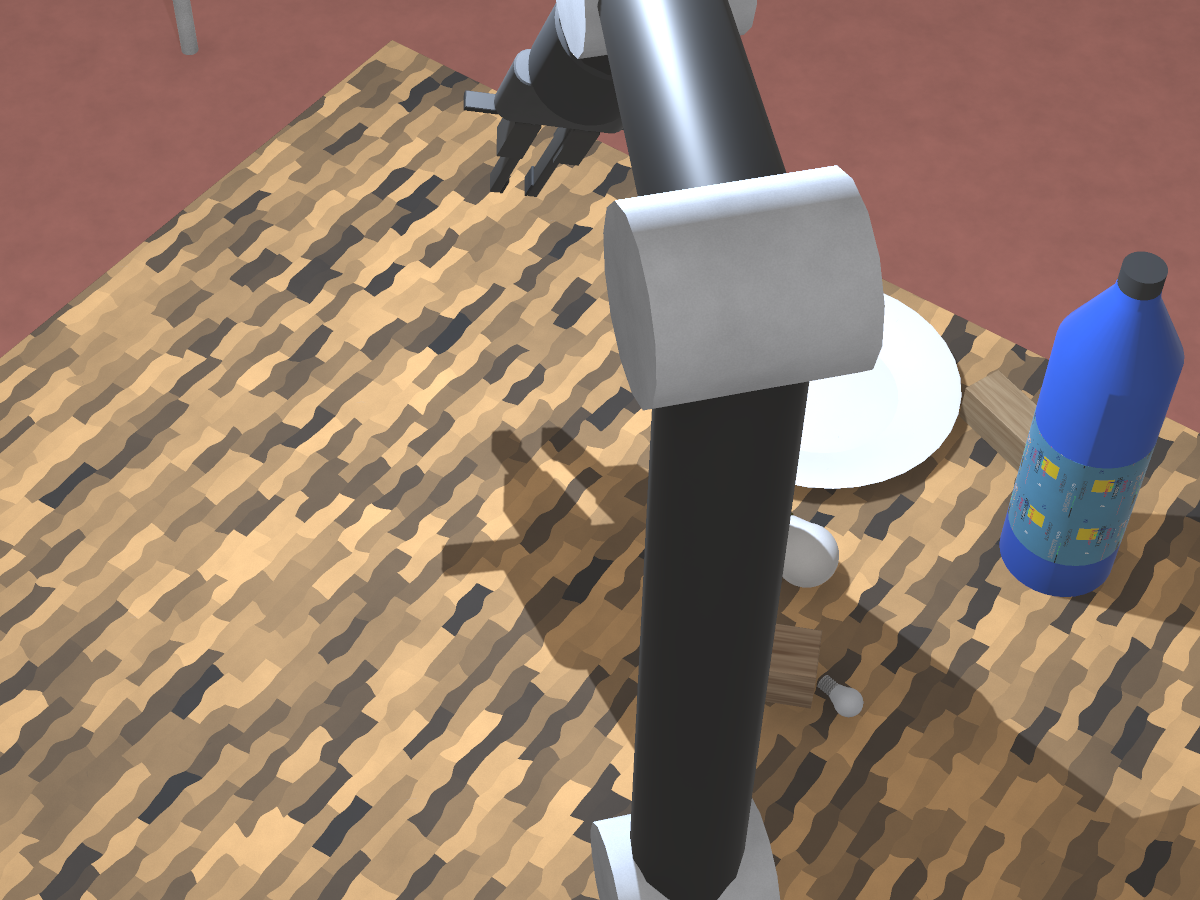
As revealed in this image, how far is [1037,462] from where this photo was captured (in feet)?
4.82

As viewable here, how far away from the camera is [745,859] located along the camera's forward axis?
1.19 m

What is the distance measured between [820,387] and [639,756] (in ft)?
2.10

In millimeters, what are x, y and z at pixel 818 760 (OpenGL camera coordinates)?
(157, -223, -1456)

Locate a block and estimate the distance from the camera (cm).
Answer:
(793, 666), 145.7 cm

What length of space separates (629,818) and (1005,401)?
0.58 m

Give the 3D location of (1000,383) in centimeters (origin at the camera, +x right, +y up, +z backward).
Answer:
(32.4, 5.4, -164.4)

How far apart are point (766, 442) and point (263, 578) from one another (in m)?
0.76

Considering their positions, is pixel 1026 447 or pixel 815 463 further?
pixel 815 463

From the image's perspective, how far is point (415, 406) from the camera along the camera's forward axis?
65.56 inches

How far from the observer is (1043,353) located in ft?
9.84

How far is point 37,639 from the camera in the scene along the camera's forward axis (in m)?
1.51

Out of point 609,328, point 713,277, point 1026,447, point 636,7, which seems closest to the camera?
point 713,277

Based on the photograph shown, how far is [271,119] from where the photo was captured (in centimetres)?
330.2

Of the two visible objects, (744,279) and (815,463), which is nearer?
(744,279)

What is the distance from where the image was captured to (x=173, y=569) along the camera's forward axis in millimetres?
1555

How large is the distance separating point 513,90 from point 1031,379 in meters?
0.63

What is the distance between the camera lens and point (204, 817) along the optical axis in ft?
4.65
